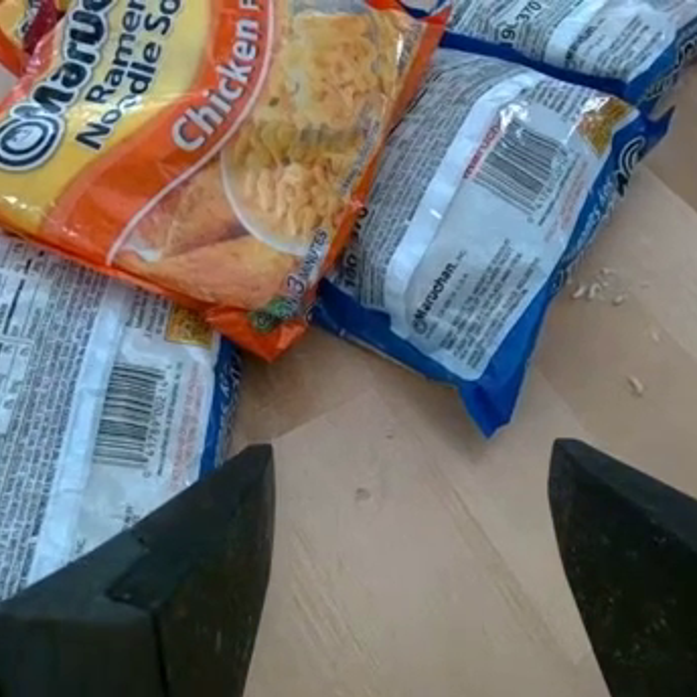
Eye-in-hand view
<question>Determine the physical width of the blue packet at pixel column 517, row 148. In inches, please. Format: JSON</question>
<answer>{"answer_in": 2.8}</answer>
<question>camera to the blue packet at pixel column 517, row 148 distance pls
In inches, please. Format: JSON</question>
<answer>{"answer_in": 8.5}</answer>
